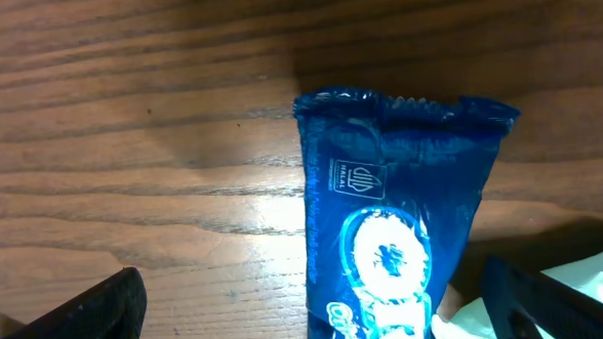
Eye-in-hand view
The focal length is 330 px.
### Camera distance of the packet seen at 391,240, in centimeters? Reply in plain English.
Depth: 10.0 centimeters.

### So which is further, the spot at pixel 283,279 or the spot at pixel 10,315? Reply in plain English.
It's the spot at pixel 10,315.

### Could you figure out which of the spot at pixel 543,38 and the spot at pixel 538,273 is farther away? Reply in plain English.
That's the spot at pixel 543,38.

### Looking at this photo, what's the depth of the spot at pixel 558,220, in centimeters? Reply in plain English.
Close to 12.3 centimeters.

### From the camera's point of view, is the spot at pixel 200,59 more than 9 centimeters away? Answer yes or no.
yes

